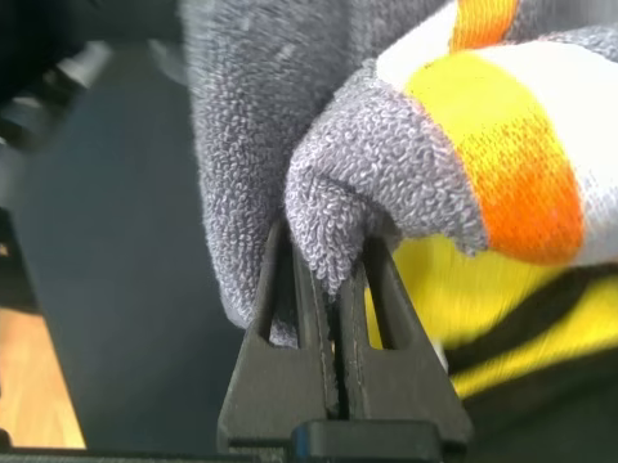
Which would the camera see as farther away: pixel <506, 107> or pixel <585, 401>? Pixel <585, 401> is the farther one.
How far back from pixel <258, 374> is pixel <197, 221> along the optical axis in millimeters? Pixel <197, 221> sits 253 millimetres further back.
Measure how far pixel <128, 313> and pixel <258, 374> are from each other. (in millimeters) Roughly 308 millimetres in a straight line.
How far into the scene is pixel <128, 313>, counting from the camera in millimeters? I'd estimate 344 millimetres.
whats closer to the camera pixel <120, 94> or pixel <475, 108> Pixel <475, 108> sits closer.
I want to know how far pixel <585, 401> is from pixel <197, 221>. (in millimeters) The distance is about 265 millimetres.
